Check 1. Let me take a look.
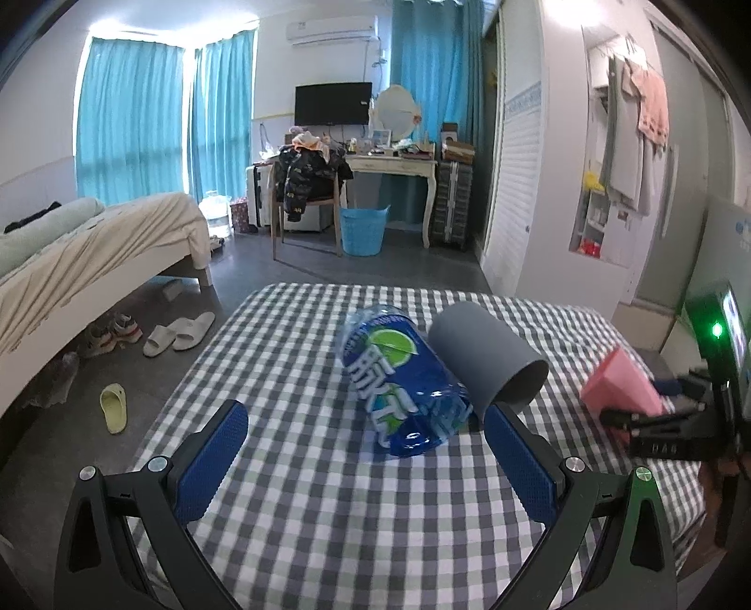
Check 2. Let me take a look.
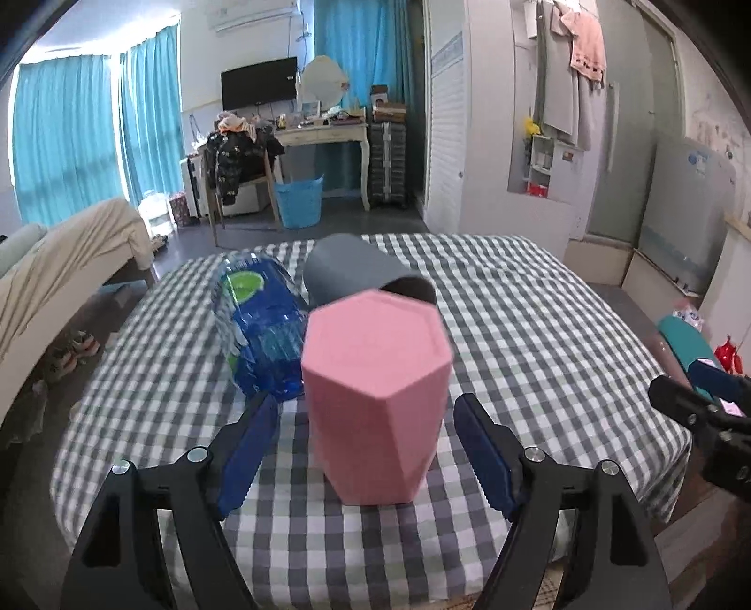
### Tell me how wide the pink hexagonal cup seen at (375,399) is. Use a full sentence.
The physical width of the pink hexagonal cup seen at (375,399) comes out to 2 inches.

